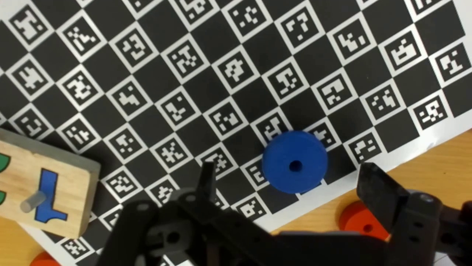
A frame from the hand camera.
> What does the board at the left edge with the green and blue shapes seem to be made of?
Wood
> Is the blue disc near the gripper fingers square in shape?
No
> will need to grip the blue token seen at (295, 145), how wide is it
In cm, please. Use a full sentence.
The physical width of the blue token seen at (295, 145) comes out to 3.8 centimetres.
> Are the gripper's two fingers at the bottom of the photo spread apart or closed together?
Spread apart
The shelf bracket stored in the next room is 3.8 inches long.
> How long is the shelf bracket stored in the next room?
3.8 inches
